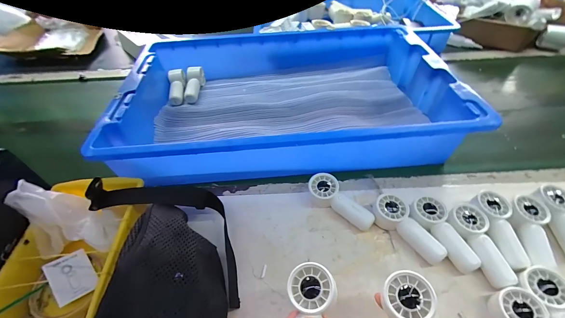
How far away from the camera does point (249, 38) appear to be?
26.84 inches

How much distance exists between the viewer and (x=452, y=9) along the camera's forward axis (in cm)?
83.4

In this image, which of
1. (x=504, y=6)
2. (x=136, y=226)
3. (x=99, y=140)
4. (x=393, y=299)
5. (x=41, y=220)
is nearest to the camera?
(x=393, y=299)

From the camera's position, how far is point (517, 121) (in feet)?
1.835

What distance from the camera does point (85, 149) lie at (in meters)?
0.399

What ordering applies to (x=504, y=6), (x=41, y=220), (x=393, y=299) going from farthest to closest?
(x=504, y=6) > (x=41, y=220) > (x=393, y=299)

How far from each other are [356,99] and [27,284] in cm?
64.2

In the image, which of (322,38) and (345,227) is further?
(322,38)

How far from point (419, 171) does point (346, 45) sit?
380 millimetres

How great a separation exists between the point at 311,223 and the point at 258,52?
47.6 cm

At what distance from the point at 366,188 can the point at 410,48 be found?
371 millimetres

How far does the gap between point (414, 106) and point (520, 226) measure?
310 mm

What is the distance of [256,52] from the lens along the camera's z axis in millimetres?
691

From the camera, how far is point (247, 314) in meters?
0.336

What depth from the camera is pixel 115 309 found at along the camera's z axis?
0.804 ft

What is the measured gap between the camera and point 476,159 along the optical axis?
0.503 meters

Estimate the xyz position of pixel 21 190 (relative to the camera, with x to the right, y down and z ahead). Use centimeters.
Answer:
(-33.0, 3.9, 34.1)

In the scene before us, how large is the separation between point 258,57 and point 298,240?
0.489m

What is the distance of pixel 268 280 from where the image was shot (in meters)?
0.364

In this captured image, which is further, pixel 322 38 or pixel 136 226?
pixel 322 38

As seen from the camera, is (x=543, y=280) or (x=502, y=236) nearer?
(x=543, y=280)

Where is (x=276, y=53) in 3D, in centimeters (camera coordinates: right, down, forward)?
(-1.5, -26.4, 67.6)

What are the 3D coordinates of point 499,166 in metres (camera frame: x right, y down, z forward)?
(0.399, 0.015, 0.497)
